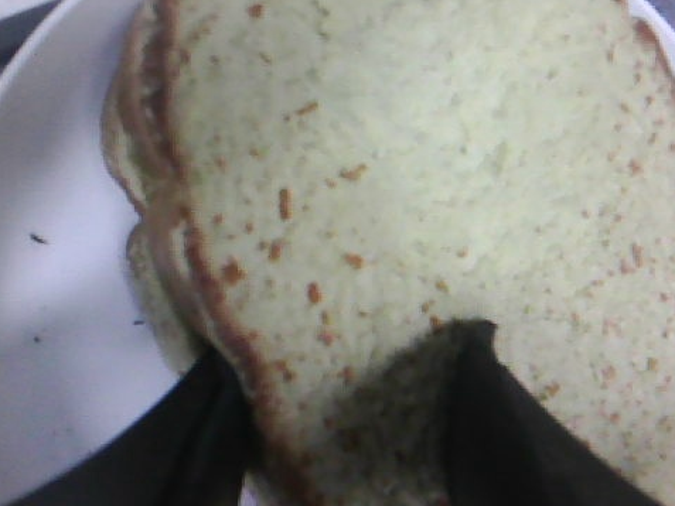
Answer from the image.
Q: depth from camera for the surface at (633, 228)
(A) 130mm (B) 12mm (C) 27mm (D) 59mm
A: (A)
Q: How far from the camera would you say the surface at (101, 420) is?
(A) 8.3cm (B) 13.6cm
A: (B)
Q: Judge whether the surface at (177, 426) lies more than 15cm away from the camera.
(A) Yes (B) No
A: (B)
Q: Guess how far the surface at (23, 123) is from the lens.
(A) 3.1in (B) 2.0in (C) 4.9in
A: (C)
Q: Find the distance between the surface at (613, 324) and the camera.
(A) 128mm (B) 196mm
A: (A)
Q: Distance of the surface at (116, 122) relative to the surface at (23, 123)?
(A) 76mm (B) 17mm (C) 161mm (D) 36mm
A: (B)
